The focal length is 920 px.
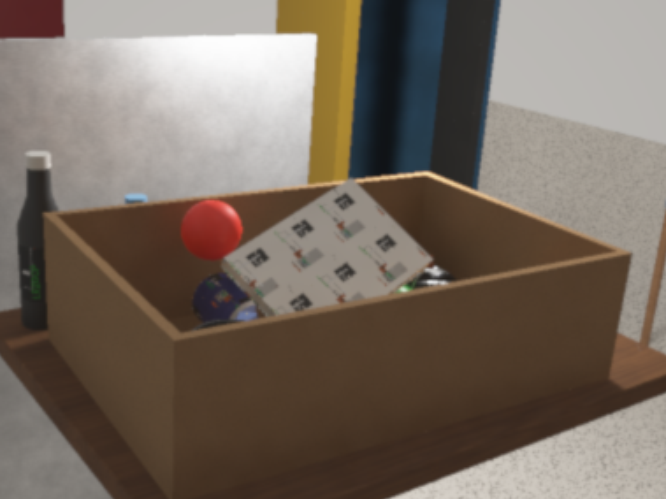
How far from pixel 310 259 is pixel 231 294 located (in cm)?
18.2

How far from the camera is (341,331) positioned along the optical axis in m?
0.906

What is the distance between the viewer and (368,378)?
94.7 centimetres

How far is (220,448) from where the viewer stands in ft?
2.855

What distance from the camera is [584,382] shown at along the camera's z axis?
1.151 meters

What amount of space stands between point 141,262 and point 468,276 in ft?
1.586

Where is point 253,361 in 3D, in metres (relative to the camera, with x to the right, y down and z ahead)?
(-0.075, 0.105, 0.859)

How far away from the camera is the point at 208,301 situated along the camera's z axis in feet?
3.866

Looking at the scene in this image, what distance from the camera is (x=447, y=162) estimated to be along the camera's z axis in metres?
2.866

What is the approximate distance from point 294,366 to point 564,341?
15.07 inches

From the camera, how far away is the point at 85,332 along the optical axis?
1030 mm

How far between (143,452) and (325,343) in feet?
0.704

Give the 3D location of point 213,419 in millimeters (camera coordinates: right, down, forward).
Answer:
(-112, 159, 854)

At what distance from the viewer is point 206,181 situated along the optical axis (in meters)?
1.773

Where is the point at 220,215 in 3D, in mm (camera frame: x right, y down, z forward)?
(-139, -42, 1126)

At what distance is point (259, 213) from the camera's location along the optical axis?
1.274 metres

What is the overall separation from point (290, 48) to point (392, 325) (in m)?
0.985
